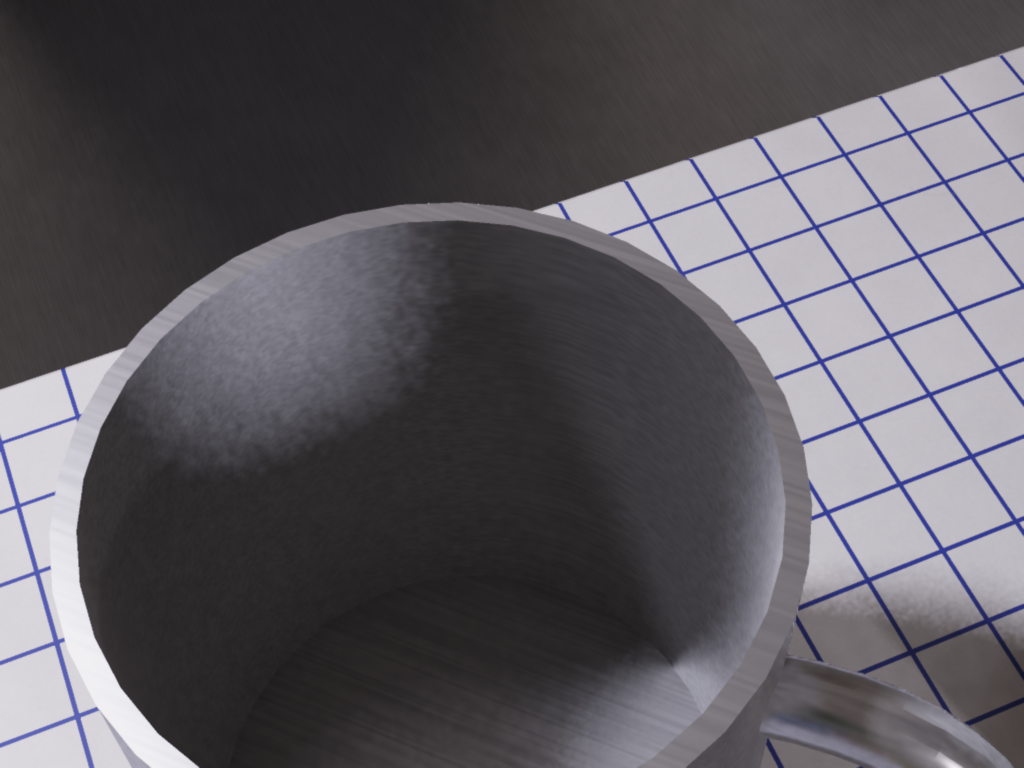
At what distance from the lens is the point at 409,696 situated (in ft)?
0.92

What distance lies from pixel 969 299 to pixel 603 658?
0.11 meters

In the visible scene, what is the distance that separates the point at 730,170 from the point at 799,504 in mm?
172

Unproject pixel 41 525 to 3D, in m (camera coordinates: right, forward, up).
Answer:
(-0.086, 0.307, -0.026)

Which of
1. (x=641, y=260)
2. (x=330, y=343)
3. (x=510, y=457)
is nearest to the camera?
(x=641, y=260)

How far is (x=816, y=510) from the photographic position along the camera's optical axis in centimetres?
30.3

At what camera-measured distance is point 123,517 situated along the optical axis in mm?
210

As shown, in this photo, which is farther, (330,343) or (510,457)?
(510,457)

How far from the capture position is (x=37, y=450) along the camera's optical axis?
12.44 inches

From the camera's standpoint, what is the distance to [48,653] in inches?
11.49

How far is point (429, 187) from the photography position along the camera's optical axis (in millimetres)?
1302

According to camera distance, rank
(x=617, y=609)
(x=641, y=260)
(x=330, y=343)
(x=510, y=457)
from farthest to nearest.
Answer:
(x=617, y=609) > (x=510, y=457) > (x=330, y=343) > (x=641, y=260)

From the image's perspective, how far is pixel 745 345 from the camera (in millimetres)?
202

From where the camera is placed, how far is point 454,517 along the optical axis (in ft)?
0.91

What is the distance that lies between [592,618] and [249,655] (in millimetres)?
59

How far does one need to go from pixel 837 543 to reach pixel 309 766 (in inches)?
3.96

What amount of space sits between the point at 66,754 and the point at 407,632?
60mm

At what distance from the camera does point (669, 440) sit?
23.2cm

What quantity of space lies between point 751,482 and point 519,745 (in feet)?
0.28

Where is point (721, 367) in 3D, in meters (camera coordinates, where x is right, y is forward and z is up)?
(0.026, 0.206, 0.002)

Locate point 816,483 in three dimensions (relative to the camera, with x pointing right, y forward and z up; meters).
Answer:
(0.056, 0.307, -0.018)

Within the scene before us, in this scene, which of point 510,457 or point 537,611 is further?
point 537,611

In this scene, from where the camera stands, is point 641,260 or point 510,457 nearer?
point 641,260
